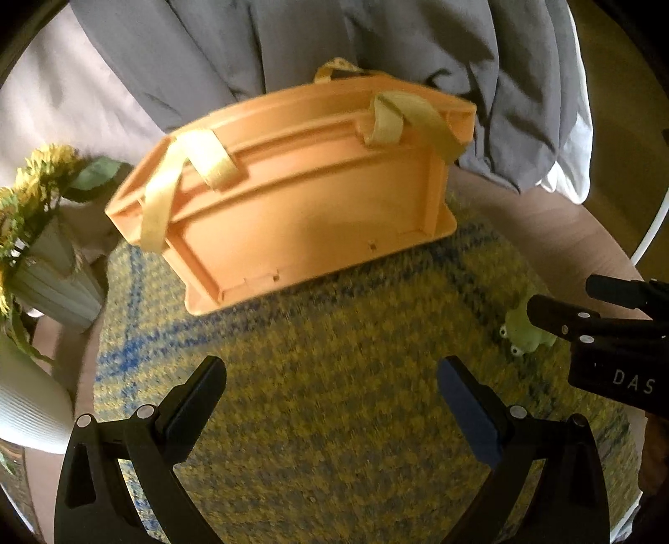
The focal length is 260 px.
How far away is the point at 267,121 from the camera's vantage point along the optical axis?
25.6 centimetres

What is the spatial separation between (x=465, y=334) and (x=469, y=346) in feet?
0.036

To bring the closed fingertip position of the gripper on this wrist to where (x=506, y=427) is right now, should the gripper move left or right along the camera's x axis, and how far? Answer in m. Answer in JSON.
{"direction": "right", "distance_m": 0.053}

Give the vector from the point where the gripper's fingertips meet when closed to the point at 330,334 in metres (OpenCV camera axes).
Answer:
(-0.001, 0.005, 0.073)

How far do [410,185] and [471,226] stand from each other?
0.109m

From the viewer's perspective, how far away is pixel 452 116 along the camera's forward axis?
0.141 m

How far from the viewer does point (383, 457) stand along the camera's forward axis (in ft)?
0.463

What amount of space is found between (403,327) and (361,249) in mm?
82

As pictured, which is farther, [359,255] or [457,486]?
[359,255]

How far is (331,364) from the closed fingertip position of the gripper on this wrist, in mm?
64

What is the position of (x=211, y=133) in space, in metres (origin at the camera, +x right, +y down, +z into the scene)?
(-0.069, -0.086, 0.117)

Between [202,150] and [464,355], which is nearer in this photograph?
[202,150]

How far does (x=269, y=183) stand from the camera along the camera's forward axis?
0.500 feet

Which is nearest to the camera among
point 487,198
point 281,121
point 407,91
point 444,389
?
point 444,389

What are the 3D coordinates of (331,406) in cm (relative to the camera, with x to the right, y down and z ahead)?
(0.0, 8.6, 17.0)

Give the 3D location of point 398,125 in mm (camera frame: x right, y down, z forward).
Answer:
(41, -97, 133)

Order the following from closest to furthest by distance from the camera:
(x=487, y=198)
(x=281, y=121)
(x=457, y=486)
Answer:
(x=457, y=486) < (x=281, y=121) < (x=487, y=198)

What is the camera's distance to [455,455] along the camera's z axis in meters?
0.132

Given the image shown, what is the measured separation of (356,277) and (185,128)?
0.882ft

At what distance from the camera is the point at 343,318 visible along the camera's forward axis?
0.693 feet

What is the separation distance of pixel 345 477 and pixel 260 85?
1.407 ft

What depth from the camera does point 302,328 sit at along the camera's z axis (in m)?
0.210

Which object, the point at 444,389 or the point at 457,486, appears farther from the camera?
the point at 457,486

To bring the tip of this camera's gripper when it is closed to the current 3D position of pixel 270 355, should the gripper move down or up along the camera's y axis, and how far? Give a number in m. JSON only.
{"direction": "down", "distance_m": 0.023}

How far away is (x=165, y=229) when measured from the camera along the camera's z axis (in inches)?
5.62

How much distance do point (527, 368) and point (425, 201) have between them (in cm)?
17.1

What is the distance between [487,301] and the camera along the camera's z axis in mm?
198
